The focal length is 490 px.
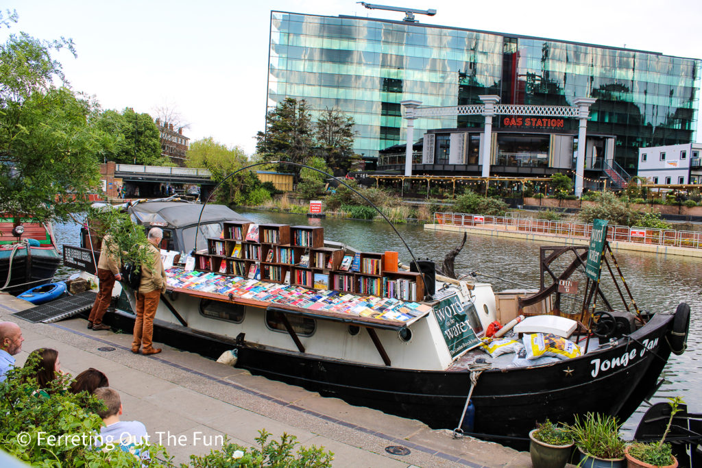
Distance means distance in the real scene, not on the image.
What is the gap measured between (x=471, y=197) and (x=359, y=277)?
133 ft

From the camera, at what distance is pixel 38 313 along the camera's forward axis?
38.1 ft

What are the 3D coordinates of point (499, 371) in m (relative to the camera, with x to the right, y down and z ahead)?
(2.13, 1.98, 7.07)

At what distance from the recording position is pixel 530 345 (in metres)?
7.75

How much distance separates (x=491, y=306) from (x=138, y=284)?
22.5 ft

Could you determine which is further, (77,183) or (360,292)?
(360,292)

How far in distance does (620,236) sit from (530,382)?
30.9m

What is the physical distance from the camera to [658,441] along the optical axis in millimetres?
5797

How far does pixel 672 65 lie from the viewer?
79250 mm

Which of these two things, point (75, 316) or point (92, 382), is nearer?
point (92, 382)

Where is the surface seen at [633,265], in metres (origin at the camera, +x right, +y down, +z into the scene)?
(15.15, 1.69, 26.42)

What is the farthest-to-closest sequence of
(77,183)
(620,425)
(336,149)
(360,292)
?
(336,149) → (360,292) → (620,425) → (77,183)

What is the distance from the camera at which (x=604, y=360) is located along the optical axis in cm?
696

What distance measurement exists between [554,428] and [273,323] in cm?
529

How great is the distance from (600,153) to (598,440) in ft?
199

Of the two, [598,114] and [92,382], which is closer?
[92,382]

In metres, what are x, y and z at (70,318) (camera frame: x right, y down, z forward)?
(-6.66, 2.02, 11.70)

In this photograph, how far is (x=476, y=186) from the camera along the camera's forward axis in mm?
55031

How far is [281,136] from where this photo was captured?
217 feet

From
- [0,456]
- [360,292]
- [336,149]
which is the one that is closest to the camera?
[0,456]

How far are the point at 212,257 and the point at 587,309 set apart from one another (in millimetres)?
7549

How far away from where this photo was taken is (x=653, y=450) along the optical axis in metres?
5.20

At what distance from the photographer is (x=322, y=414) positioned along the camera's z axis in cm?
731
